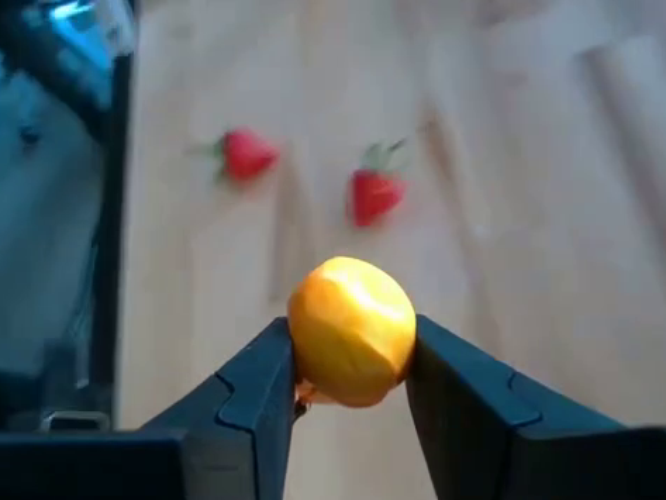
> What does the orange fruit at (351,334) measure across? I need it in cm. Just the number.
2.5
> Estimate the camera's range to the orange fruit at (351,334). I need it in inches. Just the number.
3.5
